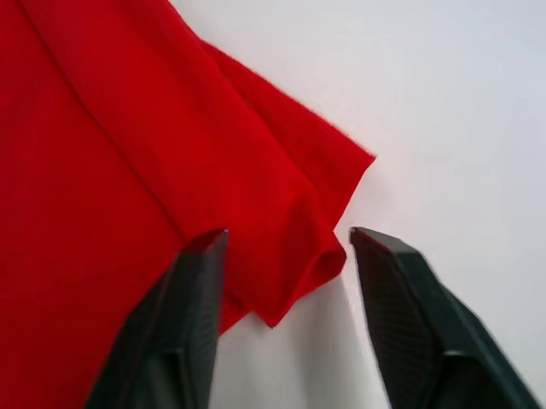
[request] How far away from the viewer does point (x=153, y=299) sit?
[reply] roughly 6.6 centimetres
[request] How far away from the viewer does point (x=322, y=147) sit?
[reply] roughly 11.6 centimetres
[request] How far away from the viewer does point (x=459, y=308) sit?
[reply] roughly 6.2 centimetres
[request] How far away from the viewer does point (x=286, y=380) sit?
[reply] roughly 9.9 centimetres
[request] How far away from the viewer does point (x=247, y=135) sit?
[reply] roughly 11.6 centimetres
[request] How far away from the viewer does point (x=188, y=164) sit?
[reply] roughly 11.3 centimetres
